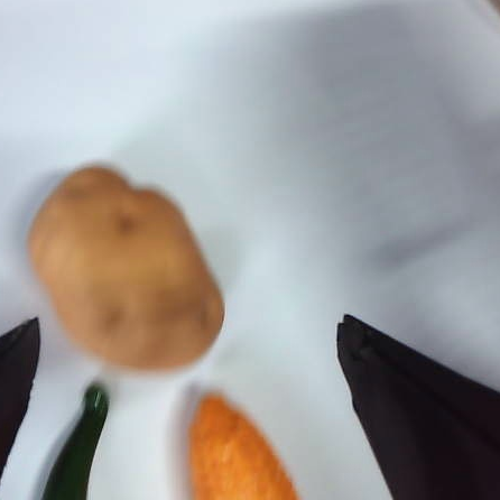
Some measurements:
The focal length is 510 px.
> How much more must the gripper move forward for its fingers to be level with the tan potato @ 119,264 in centimeters? No need to be exact.
6 cm.
> Is the gripper to the left of the tan potato @ 119,264 in the image? Reply YES or NO.
NO
